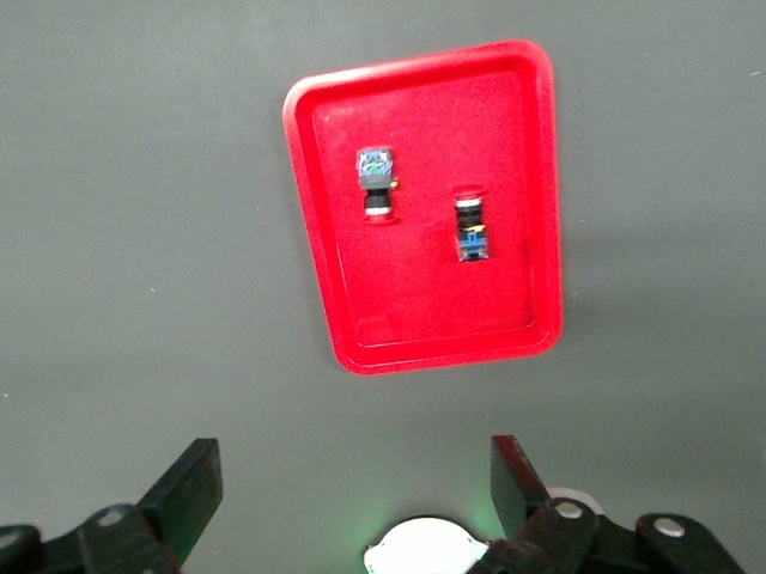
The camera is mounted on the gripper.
| camera range to the red tray located at (461, 116) | 47.9 cm. |
| the red tray located at (461, 116) breadth | 26.7 cm. |
